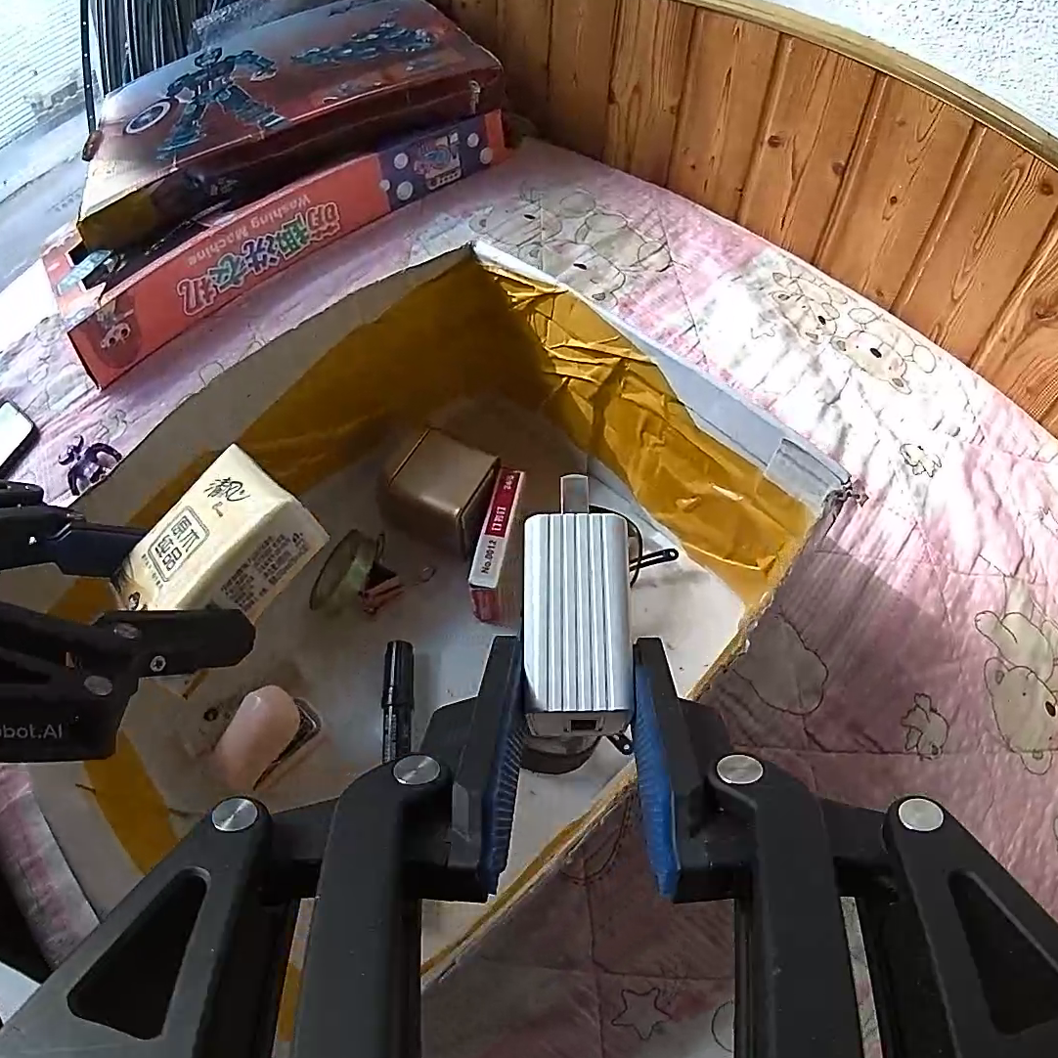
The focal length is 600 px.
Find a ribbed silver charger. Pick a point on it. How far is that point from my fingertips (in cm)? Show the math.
Where the fingertips would meet: pixel (579, 665), depth ≈ 12.9 cm
Ribbed silver charger: pixel (578, 620), depth ≈ 11.5 cm
Ahead = object depth − fingertip depth = 11.5 − 12.9 = -1.4 cm
Right of the fingertips ≈ 0.0 cm
Down from the fingertips ≈ -1.3 cm
Straight-line distance = √(ahead² + right² + down²) = √((-1.4)² + 0.0² + (-1.3)²) = 1.9 cm
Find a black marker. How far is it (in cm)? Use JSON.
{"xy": [397, 698], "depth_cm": 25.9}
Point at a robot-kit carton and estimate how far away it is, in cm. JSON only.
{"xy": [292, 92], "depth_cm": 45.4}
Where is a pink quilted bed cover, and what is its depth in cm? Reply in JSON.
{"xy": [1016, 639], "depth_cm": 30.5}
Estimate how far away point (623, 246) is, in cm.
49.4
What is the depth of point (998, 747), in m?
0.267
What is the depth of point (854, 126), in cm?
39.7
